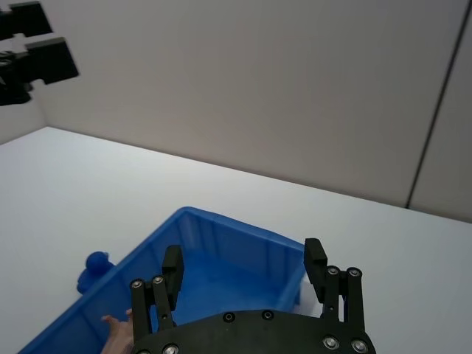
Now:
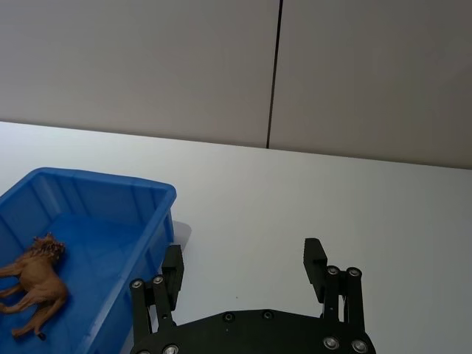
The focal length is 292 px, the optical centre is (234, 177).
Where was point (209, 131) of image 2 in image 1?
[341, 182]
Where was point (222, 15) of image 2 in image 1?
[376, 67]
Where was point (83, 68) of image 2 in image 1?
[226, 112]
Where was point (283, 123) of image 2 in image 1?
[434, 184]
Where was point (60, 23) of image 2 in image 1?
[214, 74]
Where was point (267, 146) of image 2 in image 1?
[407, 205]
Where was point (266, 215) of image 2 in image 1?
[410, 297]
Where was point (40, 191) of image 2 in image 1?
[182, 229]
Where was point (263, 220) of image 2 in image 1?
[407, 302]
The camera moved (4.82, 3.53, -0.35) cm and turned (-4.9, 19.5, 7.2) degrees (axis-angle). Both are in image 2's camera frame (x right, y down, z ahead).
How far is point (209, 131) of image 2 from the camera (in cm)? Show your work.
In image 1: (341, 182)
Lens distortion: small
Corrected for the turn = (341, 182) rotated by (4.9, -19.5, -7.2) degrees = (236, 151)
Parallax in x = 236 - 209 = 27 px
Pixels from centre = 236 - 234 = 2 px
Depth = (focal length * move right - pixels from centre * move ahead) / parallax = (292 * 4.82 - 2 * (-0.35)) / 27 = (1407.44 - (-0.7)) / 27 = 1408.14 / 27 = 52.2 cm
